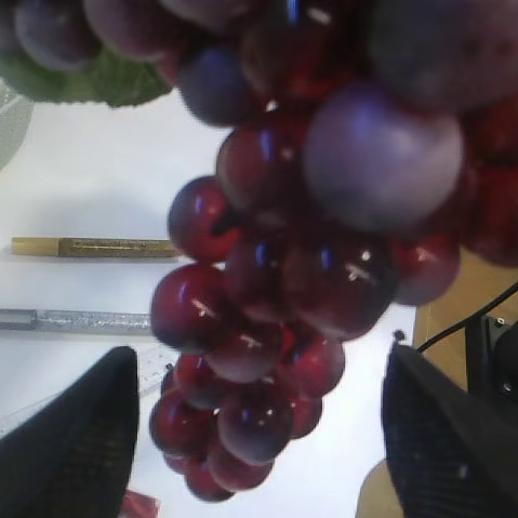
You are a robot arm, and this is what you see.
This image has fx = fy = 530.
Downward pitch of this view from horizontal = 44 degrees
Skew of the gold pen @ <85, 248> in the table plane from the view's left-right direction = 15 degrees
